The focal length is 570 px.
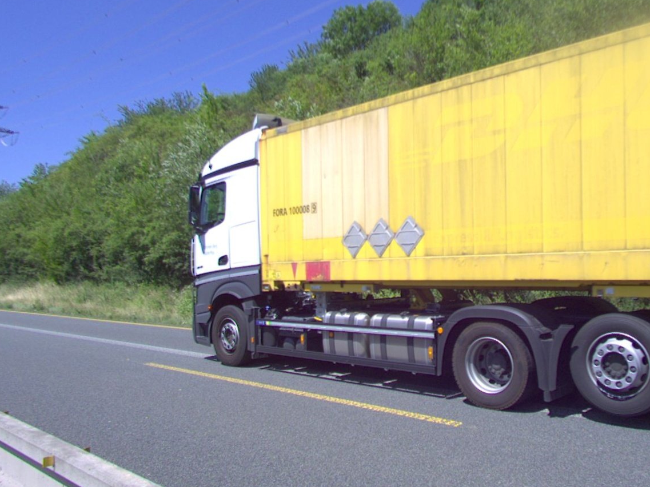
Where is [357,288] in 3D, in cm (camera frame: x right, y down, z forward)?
(46, 61, 782)

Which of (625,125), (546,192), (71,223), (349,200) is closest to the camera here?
(625,125)

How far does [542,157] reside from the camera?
5.37 metres

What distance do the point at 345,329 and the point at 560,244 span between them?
3146mm

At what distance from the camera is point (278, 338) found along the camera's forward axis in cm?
854

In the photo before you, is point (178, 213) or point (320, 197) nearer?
point (320, 197)

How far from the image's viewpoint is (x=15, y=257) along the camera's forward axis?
40.2 m

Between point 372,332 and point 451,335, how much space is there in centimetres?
121

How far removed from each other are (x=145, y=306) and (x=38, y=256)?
15.4m

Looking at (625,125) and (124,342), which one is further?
(124,342)

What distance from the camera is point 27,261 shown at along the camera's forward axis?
37018 mm

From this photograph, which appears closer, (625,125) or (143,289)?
(625,125)

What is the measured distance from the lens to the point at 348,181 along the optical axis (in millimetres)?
7357

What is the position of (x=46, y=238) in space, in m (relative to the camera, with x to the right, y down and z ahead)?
(-15.82, -0.23, 34.94)

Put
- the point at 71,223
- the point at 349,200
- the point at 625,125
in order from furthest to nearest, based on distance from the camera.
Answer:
the point at 71,223
the point at 349,200
the point at 625,125

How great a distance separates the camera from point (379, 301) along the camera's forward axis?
772 centimetres

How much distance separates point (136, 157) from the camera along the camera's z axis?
3751 centimetres

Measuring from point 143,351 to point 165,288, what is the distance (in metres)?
14.4

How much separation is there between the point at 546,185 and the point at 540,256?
2.19 feet

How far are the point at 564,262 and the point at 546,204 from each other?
57cm

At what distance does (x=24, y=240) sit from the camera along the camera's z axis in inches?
1500

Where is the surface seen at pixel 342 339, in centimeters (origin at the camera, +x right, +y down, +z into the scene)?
(25, 124, 748)

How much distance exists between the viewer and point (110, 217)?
3166 centimetres
